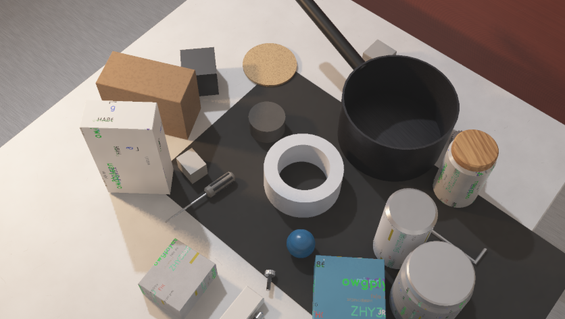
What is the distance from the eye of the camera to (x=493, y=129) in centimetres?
102.0

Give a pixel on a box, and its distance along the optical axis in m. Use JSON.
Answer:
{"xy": [153, 88], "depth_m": 0.927}

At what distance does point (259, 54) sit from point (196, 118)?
16.2cm

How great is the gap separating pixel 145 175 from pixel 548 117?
642 mm

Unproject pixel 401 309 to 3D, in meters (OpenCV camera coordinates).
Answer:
(0.151, 0.190, 0.814)

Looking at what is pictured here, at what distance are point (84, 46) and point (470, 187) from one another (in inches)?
63.22

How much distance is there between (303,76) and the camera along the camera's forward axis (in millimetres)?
1066

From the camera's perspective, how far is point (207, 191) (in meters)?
0.932

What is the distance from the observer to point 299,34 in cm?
111.7

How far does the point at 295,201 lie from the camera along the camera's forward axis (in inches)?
35.10

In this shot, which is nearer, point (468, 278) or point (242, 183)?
point (468, 278)

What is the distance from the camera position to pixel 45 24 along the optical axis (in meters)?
2.180

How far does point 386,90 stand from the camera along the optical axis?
1037 mm

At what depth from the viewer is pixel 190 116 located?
98.0 cm

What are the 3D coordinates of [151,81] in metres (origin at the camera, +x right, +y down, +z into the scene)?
(-0.191, -0.114, 0.934)

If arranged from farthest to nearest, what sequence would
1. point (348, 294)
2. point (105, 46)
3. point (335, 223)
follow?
point (105, 46), point (335, 223), point (348, 294)

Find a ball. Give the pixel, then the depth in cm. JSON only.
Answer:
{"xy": [301, 243], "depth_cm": 86.8}

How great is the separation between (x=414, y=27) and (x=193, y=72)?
23.22 inches

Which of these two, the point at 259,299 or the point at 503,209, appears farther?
the point at 503,209

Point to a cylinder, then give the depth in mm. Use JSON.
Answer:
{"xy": [267, 122], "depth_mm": 979}
